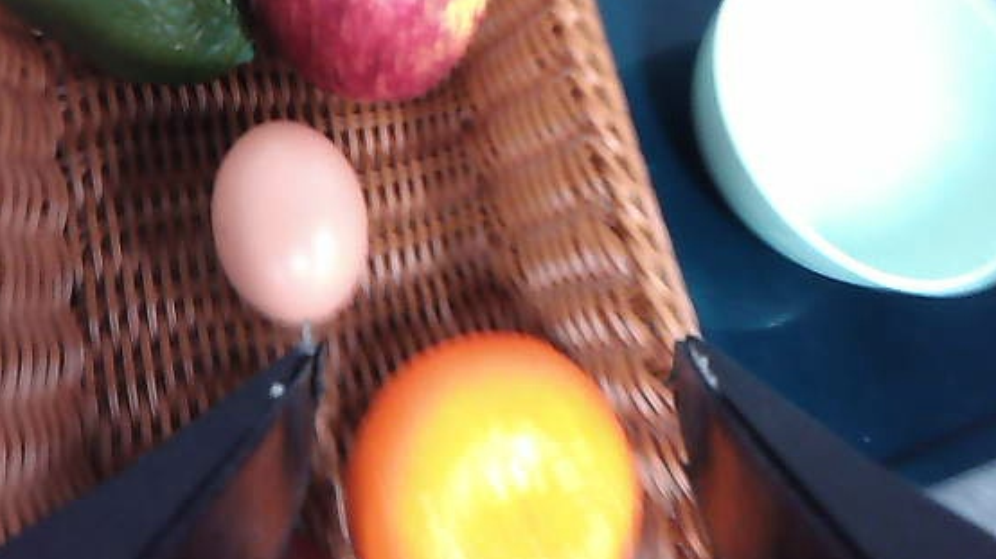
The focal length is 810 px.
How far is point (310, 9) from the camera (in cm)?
22.9
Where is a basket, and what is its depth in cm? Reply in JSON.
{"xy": [81, 326], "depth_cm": 23.9}
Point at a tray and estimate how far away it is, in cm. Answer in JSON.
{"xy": [937, 385], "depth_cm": 33.1}
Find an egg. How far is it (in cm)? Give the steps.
Position in the image: (290, 212)
Edges: (284, 121), (294, 323)
Apparent size = √((294 - 284)² + (323 - 121)²) = 202 px
Real size ≈ 5.9 cm
Depth = focal length · real size / apparent size = 810 · 5.9 / 202 = 23.7 cm
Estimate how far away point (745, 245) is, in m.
0.326
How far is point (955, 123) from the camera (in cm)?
33.5
